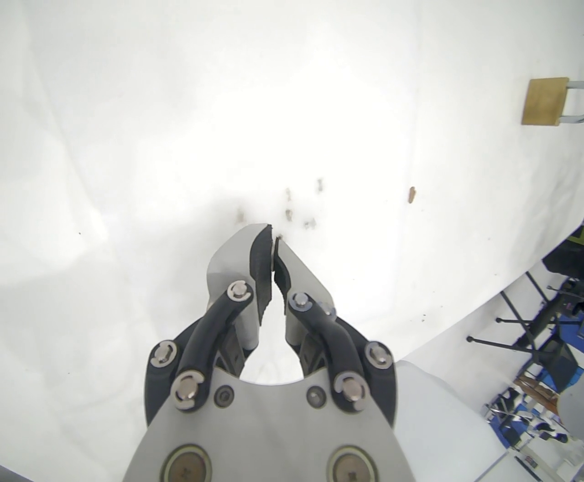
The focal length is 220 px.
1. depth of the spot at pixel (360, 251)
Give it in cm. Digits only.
18.7
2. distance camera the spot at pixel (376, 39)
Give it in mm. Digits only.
124
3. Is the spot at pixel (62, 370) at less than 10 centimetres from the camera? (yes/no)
no
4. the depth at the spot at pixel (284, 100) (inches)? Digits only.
4.7
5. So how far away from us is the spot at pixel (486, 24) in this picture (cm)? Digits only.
14.6
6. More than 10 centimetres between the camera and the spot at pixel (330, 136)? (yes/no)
yes
